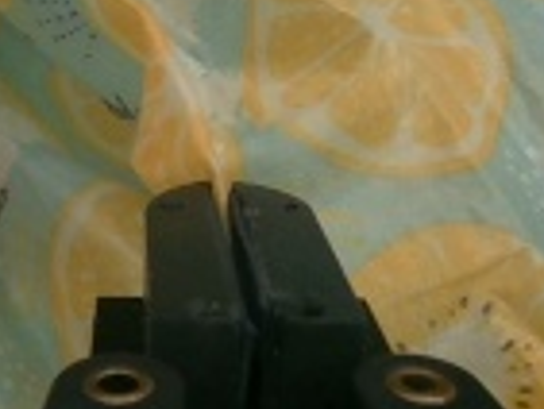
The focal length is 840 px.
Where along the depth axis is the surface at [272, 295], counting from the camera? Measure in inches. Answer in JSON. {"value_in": 3}
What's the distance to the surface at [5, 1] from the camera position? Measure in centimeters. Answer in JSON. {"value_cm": 15}
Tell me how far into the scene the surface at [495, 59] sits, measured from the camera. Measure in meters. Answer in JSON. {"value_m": 0.14}
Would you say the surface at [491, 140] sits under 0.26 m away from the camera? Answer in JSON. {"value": true}
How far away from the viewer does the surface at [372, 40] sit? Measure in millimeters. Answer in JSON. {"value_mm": 130}
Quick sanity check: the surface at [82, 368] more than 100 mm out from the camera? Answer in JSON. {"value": false}
